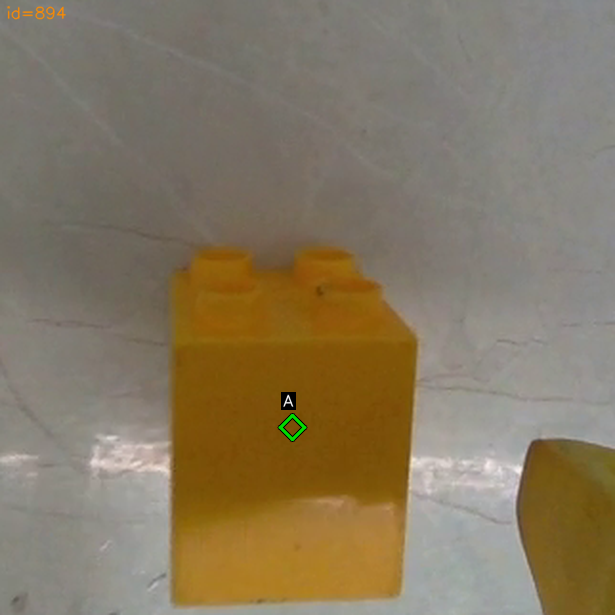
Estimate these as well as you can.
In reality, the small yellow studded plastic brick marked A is 3.1 centimeters wide.
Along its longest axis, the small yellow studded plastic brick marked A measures 4.9 centimeters.
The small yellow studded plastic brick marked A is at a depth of 9.5 centimeters.
